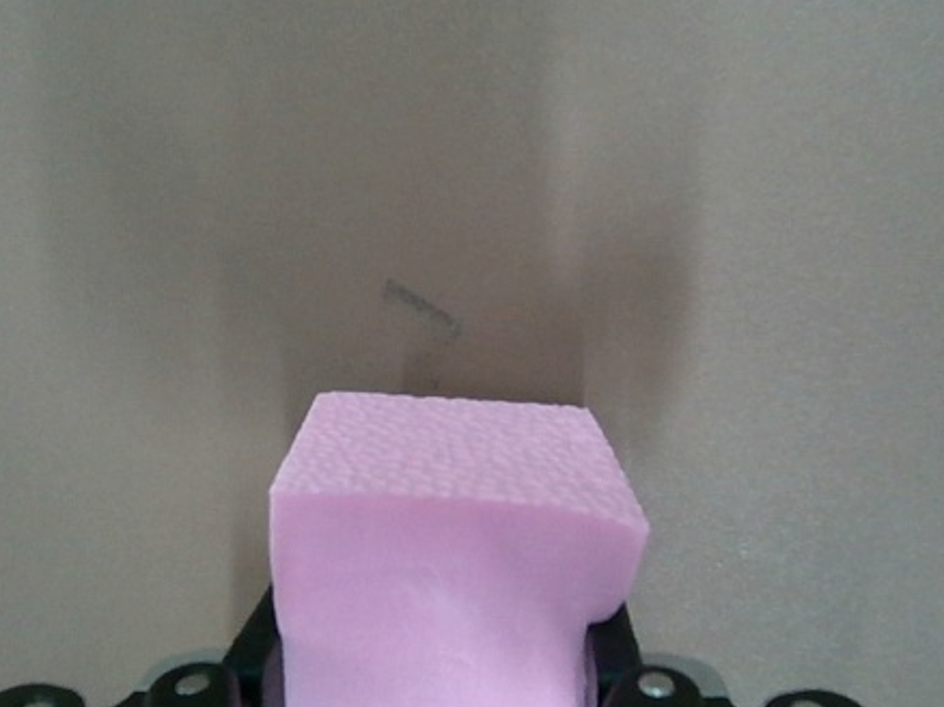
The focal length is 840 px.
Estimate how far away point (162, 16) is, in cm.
18.4
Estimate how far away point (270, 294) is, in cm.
19.2
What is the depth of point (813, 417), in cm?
18.5
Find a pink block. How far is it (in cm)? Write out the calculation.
Position in the image: (455, 535)
Opposite edges: (278, 613), (599, 619)
Span in the image = sqrt((599 - 278)**2 + (619 - 613)**2) = 321 px
Real span ~ 4.9 cm
Depth = focal length * real span / span in the image = 840 * 4.9 / 321 = 12.8 cm
